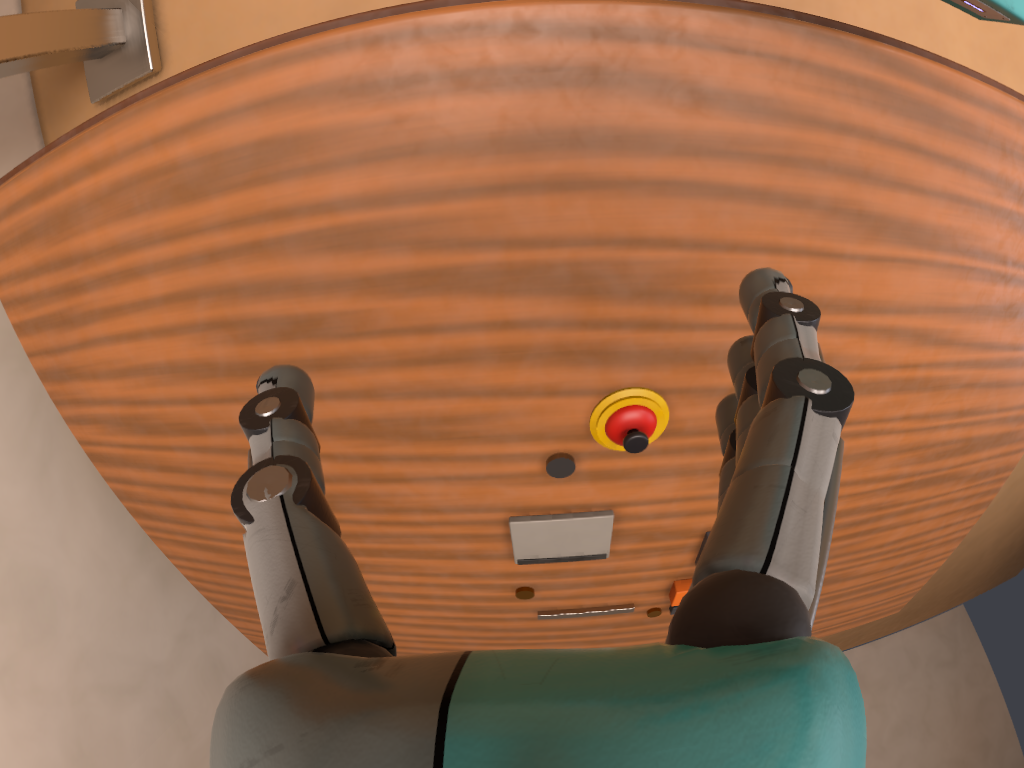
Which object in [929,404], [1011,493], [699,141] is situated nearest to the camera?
[699,141]

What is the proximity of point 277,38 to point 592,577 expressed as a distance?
37.02 inches

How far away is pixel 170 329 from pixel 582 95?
560 mm

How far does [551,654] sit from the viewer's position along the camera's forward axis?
40 mm

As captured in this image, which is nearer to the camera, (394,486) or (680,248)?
(680,248)

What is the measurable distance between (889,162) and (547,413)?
0.521m

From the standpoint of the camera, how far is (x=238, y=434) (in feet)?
2.037

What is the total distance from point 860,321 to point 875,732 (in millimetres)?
4942

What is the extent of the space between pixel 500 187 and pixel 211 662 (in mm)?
2382

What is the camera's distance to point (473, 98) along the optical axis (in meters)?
0.378

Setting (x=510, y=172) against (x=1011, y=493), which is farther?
(x=1011, y=493)

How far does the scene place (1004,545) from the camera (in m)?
2.628

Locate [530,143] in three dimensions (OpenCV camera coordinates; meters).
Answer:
(0.017, -0.221, 0.404)

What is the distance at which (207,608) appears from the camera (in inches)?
68.92

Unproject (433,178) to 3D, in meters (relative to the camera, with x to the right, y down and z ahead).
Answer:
(-0.074, -0.195, 0.423)

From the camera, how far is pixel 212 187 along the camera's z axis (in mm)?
413

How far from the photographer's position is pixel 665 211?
0.440m

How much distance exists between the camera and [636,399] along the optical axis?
565mm

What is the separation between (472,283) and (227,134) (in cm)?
30.8

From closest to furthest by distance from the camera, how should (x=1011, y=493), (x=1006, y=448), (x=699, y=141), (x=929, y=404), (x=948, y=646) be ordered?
(x=699, y=141) → (x=929, y=404) → (x=1006, y=448) → (x=1011, y=493) → (x=948, y=646)

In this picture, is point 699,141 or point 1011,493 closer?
point 699,141

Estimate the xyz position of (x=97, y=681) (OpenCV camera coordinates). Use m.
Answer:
(-1.451, 1.041, 0.997)

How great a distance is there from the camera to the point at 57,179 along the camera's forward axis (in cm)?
37.5
